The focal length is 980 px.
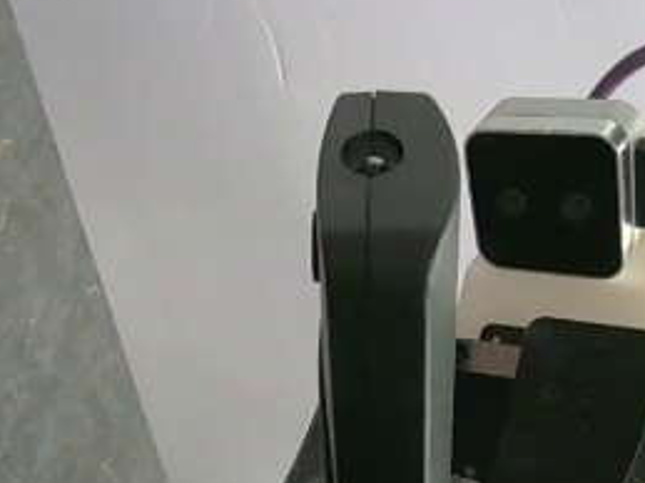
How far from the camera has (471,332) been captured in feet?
0.871

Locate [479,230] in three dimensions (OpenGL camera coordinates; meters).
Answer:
(0.043, 0.003, -0.267)

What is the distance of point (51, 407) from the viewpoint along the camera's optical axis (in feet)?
1.871

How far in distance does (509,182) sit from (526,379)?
0.052 metres

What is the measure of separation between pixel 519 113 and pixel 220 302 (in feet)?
1.729

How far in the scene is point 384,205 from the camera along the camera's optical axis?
0.085 m

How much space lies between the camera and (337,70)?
75.6cm

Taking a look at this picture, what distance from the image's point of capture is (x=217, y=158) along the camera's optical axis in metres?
0.760

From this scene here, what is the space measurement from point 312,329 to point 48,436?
261 millimetres

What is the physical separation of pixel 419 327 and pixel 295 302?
0.683 metres

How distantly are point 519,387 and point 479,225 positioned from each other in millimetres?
49

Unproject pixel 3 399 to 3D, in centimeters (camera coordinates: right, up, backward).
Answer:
(-16.5, -8.3, -51.7)

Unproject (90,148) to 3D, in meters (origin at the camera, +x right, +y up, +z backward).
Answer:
(-0.170, 0.067, -0.760)

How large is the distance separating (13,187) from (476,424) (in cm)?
44.6

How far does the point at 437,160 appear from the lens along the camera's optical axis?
0.298 feet

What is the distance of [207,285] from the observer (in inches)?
30.07

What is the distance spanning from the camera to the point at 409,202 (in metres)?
0.086

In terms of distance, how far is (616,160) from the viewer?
0.239 m
